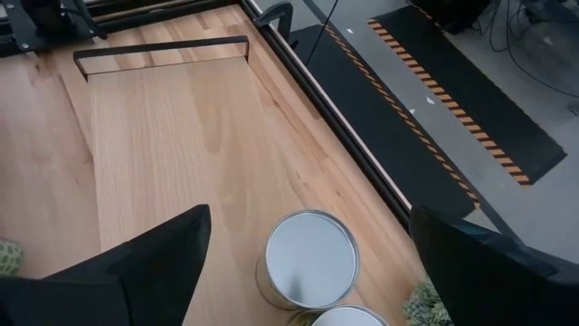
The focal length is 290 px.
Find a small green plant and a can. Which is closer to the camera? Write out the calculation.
Small green plant: pixel (425, 311), depth ≈ 37.0 cm
Can: pixel (308, 263), depth ≈ 20.5 cm
Compare the depths: 20.5 < 37.0
Closer to the camera: can
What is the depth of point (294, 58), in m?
0.611
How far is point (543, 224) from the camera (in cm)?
154.1
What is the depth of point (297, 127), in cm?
54.8
